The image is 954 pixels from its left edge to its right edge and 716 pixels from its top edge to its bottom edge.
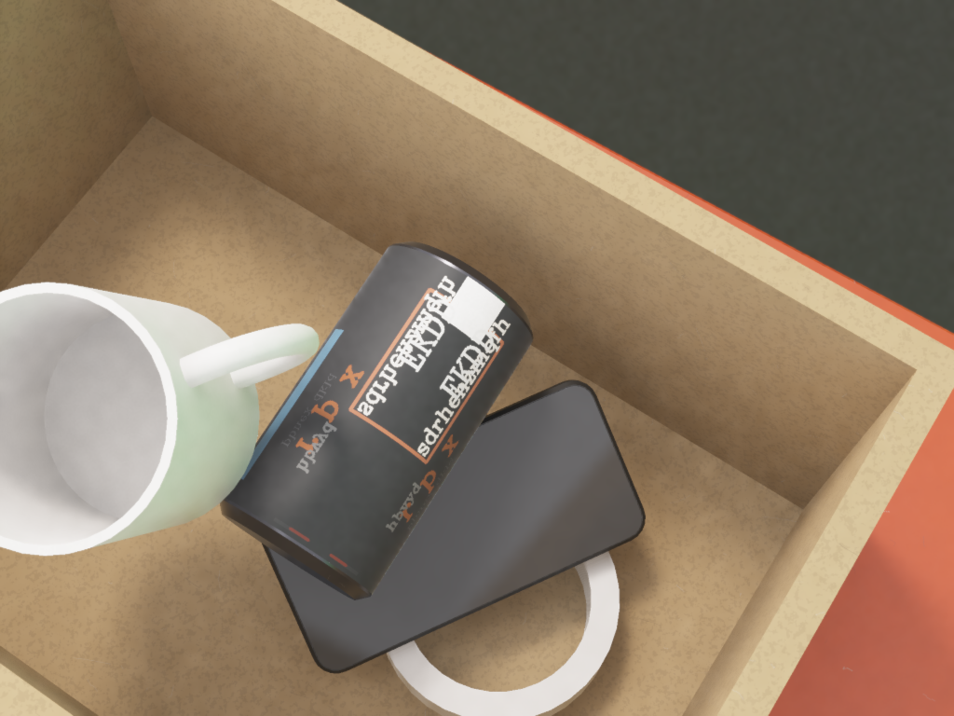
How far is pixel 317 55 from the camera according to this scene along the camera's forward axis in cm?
52.9

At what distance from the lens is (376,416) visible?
1.651 ft

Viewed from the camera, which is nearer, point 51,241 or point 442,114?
point 442,114

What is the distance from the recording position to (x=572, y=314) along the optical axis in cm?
59.0

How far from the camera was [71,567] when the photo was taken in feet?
1.990

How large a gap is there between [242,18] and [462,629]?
26.2 centimetres

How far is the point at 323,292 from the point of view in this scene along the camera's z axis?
654 mm

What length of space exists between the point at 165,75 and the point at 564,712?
325 millimetres

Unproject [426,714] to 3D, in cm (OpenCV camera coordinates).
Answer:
(-2.1, 14.6, 58.5)

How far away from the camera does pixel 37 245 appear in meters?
0.659

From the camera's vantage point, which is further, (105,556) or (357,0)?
(357,0)

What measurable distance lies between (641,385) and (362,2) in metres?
0.851

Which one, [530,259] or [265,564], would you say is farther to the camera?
[265,564]

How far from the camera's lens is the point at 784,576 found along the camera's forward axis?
1.604 ft

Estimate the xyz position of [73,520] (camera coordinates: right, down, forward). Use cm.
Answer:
(-13.6, 5.5, 48.3)

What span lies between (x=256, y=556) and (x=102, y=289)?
0.146 m

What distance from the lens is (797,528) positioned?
578 mm
